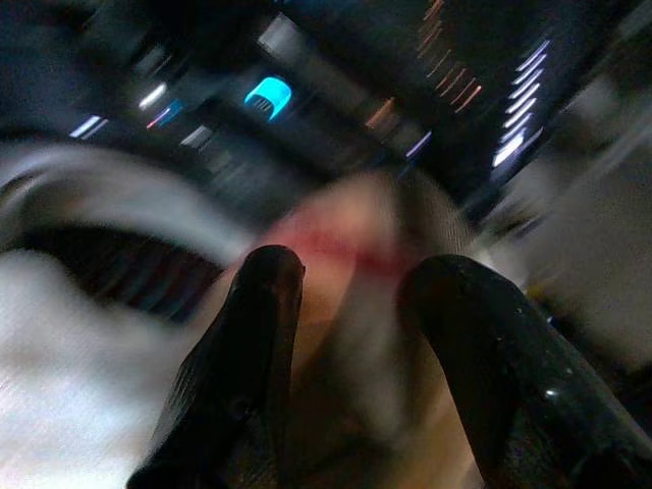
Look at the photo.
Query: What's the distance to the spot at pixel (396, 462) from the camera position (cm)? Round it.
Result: Approx. 10 centimeters.
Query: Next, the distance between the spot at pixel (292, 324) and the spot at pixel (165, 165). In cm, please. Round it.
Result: Approx. 43 centimeters.
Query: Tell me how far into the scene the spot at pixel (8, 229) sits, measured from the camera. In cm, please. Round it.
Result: Approx. 35 centimeters.
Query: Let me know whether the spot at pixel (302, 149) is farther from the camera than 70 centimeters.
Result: No.
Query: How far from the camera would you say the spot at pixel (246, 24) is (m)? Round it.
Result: Approx. 0.40 meters.
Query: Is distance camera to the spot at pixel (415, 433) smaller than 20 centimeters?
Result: Yes.
